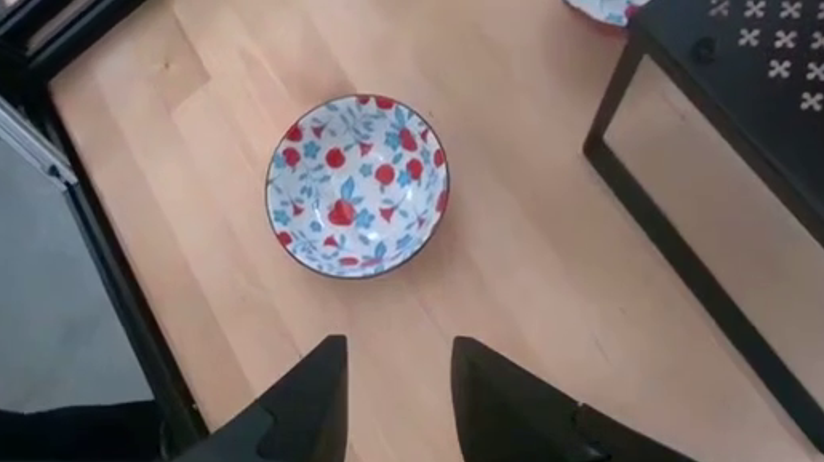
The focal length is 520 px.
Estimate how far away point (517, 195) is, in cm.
35.6
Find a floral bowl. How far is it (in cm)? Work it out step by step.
Pixel: (357, 184)
Edge pixels: (357, 95), (357, 277)
Span in pixels = 277 - 95 = 182 px
Physical span ≈ 12.0 cm
Depth = focal length × physical span / span in pixels = 520 × 12.0 / 182 = 34.3 cm
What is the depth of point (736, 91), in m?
0.189
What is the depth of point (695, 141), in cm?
32.8
